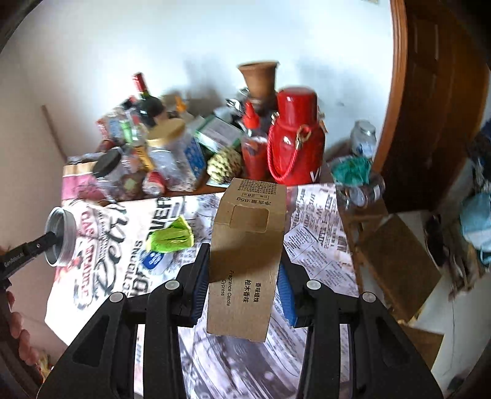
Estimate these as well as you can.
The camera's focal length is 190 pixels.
From the image, the width of the brown cardboard candle box is estimated at 3.8 cm.
From where the picture was taken, the red flask is about 28.8 cm away.
The camera is separated from the crumpled green wrapper by 32.7 cm.
Ranking the brown cardboard candle box and the clay pot by depth, the farther comes out as the clay pot.
